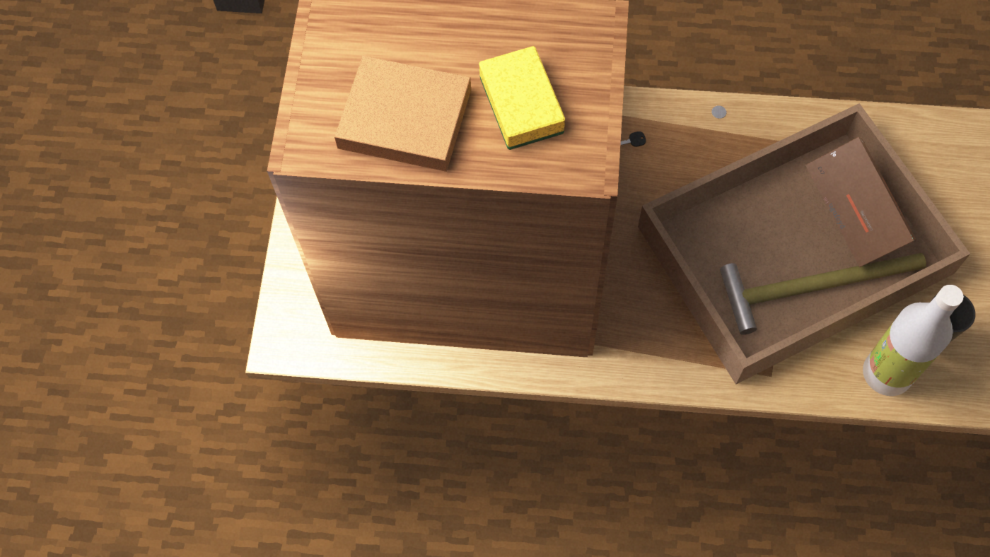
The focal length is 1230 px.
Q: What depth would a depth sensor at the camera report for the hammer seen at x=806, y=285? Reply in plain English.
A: About 1.9 m.
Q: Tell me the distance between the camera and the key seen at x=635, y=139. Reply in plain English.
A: It's about 2.0 m away.
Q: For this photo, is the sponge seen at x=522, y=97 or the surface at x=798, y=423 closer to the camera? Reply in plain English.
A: It's the sponge seen at x=522, y=97.
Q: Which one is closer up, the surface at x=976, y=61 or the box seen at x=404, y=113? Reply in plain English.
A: The box seen at x=404, y=113 is in front.
